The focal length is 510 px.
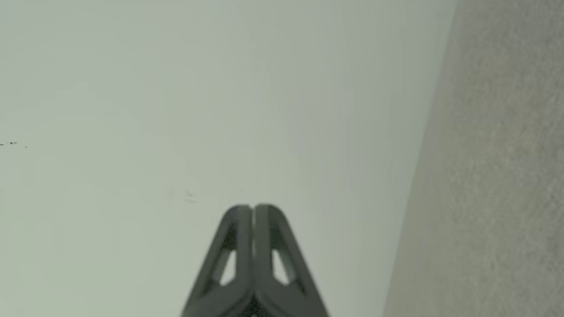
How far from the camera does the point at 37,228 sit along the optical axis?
68.2 centimetres

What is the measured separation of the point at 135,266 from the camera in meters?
0.723

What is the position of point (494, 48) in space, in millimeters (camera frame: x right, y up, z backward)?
(116, 60, -285)

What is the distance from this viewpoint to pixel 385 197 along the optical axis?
71.9cm

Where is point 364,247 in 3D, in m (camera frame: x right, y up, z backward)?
(0.123, -0.133, -0.742)

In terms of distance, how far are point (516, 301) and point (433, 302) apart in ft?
0.384

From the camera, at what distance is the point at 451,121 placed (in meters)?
0.346

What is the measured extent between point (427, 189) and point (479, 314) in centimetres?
12.0

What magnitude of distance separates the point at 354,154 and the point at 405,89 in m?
0.109

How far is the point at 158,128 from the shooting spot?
0.657m

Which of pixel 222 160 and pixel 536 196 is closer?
pixel 536 196

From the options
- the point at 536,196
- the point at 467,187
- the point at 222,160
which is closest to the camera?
the point at 536,196

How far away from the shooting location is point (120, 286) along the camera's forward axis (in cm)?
73.3

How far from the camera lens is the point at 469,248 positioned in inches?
12.11

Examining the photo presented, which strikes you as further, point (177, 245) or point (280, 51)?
point (177, 245)

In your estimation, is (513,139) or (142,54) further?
(142,54)

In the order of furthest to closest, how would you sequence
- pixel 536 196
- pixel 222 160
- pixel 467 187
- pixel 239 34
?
pixel 222 160 → pixel 239 34 → pixel 467 187 → pixel 536 196

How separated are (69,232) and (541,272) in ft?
2.051

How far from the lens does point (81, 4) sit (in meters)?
0.573

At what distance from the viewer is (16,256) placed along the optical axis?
698mm

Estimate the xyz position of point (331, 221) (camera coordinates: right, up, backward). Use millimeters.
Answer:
(73, -94, -745)

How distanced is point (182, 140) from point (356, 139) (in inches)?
9.17

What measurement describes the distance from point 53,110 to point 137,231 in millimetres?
204
